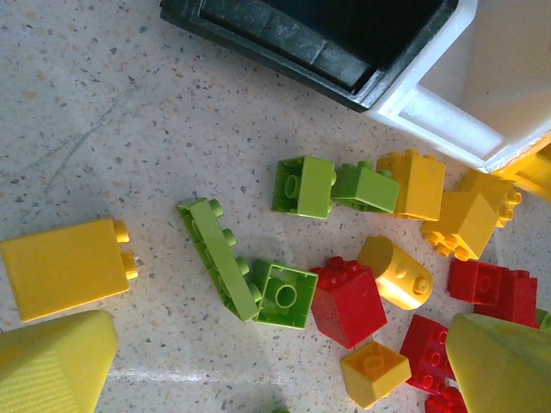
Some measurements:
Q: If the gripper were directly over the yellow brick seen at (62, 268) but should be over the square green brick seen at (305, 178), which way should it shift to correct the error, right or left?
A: right
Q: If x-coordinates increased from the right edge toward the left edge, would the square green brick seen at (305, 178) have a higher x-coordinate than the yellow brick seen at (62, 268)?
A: no
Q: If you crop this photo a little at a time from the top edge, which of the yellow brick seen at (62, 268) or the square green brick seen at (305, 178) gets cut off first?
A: the square green brick
